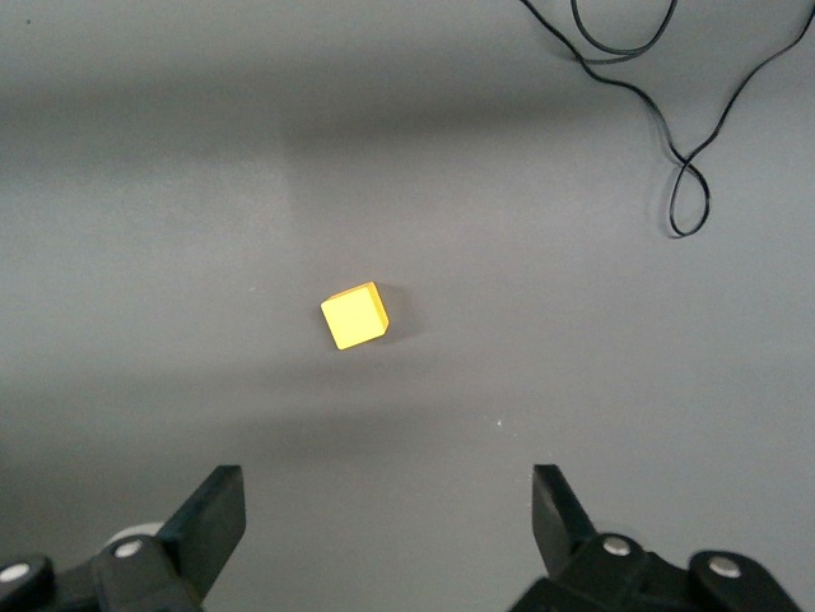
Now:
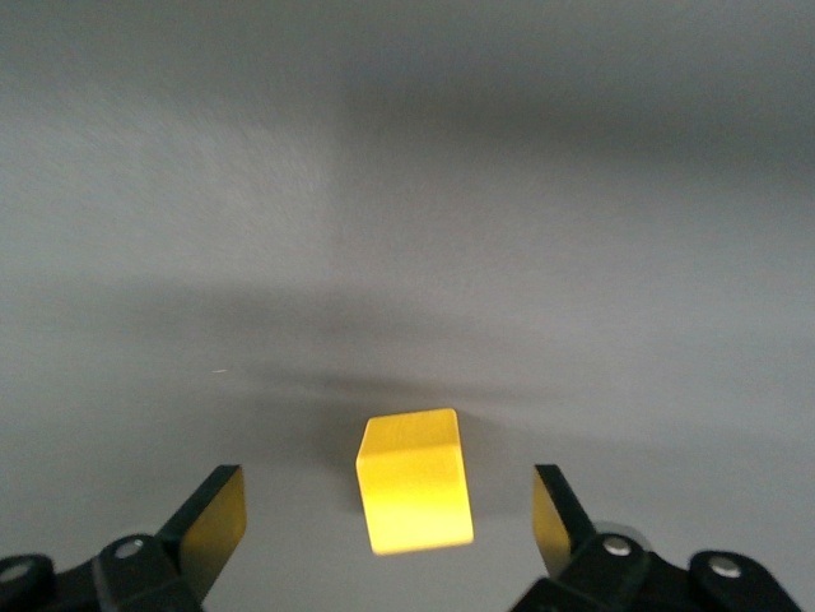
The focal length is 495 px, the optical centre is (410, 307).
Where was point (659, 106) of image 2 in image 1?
[433, 105]
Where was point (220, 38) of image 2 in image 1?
[217, 123]
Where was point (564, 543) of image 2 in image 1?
on the gripper
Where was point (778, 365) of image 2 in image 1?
[532, 222]
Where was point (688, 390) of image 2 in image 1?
[488, 246]
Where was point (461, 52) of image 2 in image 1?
[331, 103]
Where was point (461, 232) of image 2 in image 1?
[352, 190]
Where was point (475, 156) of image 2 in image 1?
[350, 151]
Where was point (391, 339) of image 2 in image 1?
[330, 252]
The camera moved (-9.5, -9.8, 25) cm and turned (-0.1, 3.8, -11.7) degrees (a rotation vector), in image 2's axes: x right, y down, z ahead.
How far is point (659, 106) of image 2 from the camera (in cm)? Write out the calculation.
In image 1: (433, 105)
Lens distortion: small
With the camera's turn undone = (433, 105) rotated by (0.1, -3.8, 11.7) degrees = (441, 110)
Shift in x = 441 − 659 = -218 px
Pixels from centre = 441 − 410 = 31 px
Depth = (focal length × move right − pixels from centre × move ahead) ÷ shift = (495 × (-9.5) − 31 × 25) ÷ (-218) = (-4702.5 − 775) ÷ (-218) = -5477.5 ÷ (-218) = 25.1 cm
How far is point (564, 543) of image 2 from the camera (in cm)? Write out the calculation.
In image 1: it moves with the camera, so can't triangulate
Depth ≈ 11.6 cm
